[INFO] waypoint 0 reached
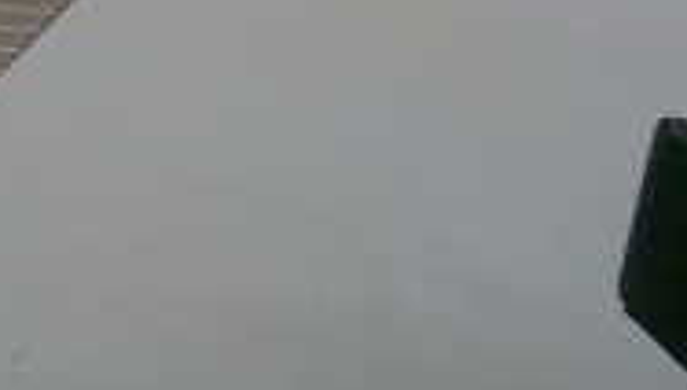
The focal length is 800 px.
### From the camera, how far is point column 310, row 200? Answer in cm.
20.3 centimeters

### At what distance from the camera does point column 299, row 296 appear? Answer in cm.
17.9 centimeters

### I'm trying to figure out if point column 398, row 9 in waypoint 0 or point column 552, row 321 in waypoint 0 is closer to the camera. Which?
Point column 552, row 321 in waypoint 0

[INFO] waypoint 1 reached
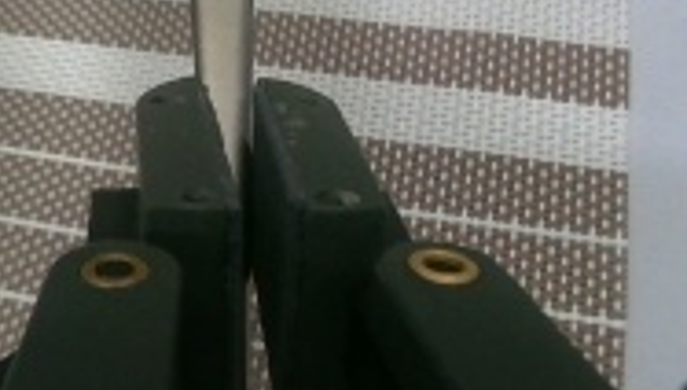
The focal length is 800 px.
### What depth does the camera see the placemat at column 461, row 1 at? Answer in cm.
15.1 centimeters

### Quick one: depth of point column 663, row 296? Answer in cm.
13.3 centimeters

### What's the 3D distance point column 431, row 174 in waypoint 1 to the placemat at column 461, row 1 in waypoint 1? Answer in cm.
3.4 centimeters

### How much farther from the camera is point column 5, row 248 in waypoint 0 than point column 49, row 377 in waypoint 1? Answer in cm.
12.4 centimeters

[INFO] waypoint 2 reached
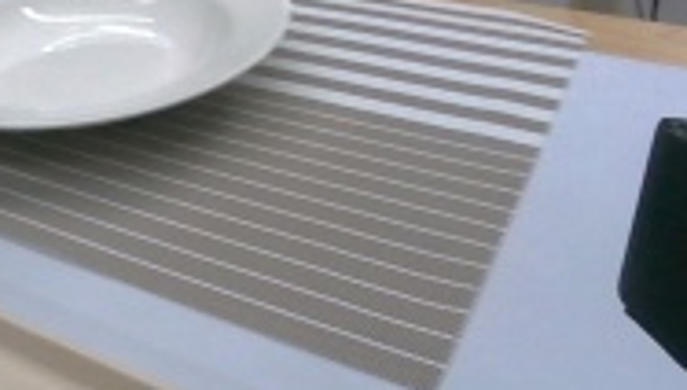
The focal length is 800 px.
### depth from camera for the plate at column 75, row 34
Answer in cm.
43.3 centimeters

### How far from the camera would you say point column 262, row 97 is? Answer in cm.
39.7 centimeters

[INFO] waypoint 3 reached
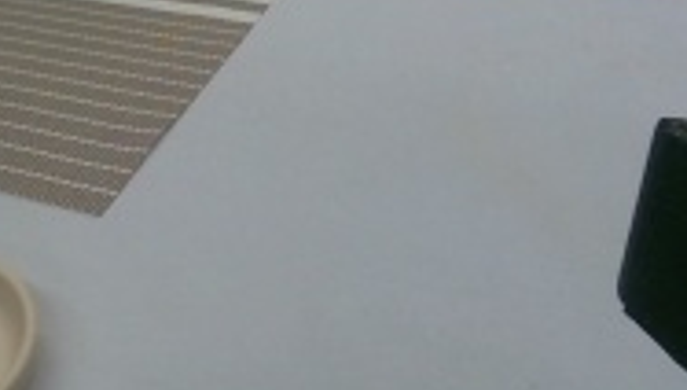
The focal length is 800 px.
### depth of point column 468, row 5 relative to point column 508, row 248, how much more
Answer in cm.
14.0 centimeters

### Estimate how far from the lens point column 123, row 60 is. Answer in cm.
34.0 centimeters

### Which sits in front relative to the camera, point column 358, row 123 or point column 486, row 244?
Point column 486, row 244

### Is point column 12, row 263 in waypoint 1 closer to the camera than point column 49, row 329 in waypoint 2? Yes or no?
Yes

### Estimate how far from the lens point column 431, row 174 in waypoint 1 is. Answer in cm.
13.8 centimeters

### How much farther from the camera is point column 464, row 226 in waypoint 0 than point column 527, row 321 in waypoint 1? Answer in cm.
12.9 centimeters

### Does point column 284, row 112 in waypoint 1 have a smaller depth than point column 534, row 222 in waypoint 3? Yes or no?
Yes

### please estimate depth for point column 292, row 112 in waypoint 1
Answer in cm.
9.9 centimeters

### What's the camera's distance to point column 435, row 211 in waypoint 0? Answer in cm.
20.3 centimeters

